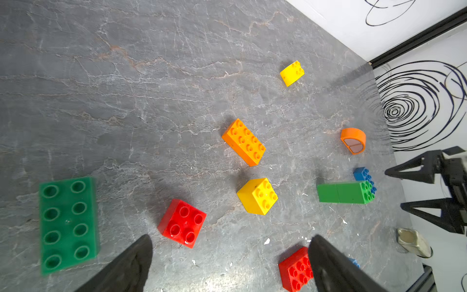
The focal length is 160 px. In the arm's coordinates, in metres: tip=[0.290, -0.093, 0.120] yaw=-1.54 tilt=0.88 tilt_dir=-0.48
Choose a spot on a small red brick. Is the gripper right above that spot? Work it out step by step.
Small red brick: pixel (182, 222)
Where the gripper would land: (193, 223)
Gap right in the image: about -0.010 m
Gap up in the image: about 0.001 m
Image right, in the arm's axes = (cos(yaw), sin(yaw)) = (cos(-1.54), sin(-1.54)) = (0.031, -1.000)
Image up, in the arm's axes = (-sin(yaw), cos(yaw)) = (1.000, 0.031)
Move = gap right * image right + gap up * image up = -0.010 * (0.031, -1.000) + 0.001 * (1.000, 0.031) = (0.001, 0.010) m
Goal = tip + move = (0.290, -0.093) + (0.001, 0.010) = (0.291, -0.083) m
Length of the move = sqrt(0.001^2 + 0.010^2) = 0.010 m
Lined up (within 0.02 m)? 0.010 < 0.02, so yes
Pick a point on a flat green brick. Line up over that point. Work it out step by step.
Flat green brick: pixel (68, 225)
Where the gripper would land: (193, 223)
Gap right in the image: about -0.094 m
Gap up in the image: about 0.003 m
Image right, in the arm's axes = (cos(yaw), sin(yaw)) = (cos(-1.54), sin(-1.54)) = (0.031, -1.000)
Image up, in the arm's axes = (-sin(yaw), cos(yaw)) = (1.000, 0.031)
Move = gap right * image right + gap up * image up = -0.094 * (0.031, -1.000) + 0.003 * (1.000, 0.031) = (0.000, 0.094) m
Goal = tip + move = (0.290, -0.093) + (0.000, 0.094) = (0.290, 0.001) m
Length of the move = sqrt(0.000^2 + 0.094^2) = 0.094 m
Already lined up (within 0.02 m)? 0.094 >= 0.02, so no
